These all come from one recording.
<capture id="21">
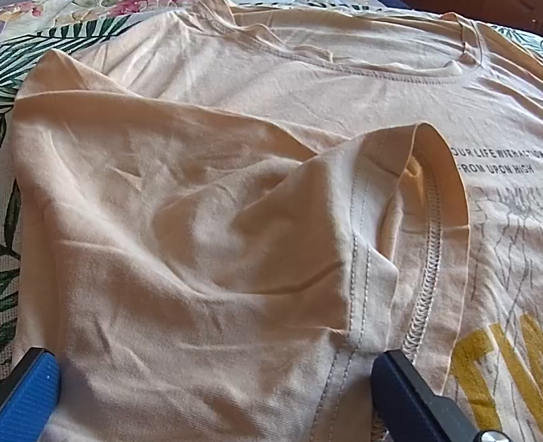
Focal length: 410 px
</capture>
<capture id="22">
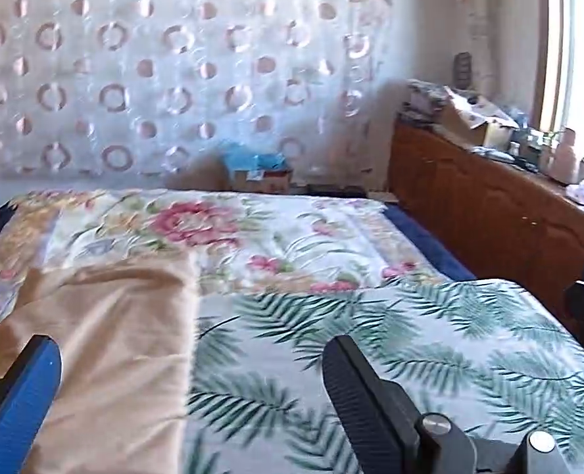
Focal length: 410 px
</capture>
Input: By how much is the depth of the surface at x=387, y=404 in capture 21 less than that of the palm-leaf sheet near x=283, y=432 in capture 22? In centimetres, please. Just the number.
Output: 20.3
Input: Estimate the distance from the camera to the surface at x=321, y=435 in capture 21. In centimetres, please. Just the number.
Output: 9.6
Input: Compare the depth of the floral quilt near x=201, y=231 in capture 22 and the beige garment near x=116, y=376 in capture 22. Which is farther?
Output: floral quilt
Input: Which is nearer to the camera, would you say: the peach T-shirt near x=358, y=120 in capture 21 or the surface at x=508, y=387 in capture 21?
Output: surface at x=508, y=387 in capture 21
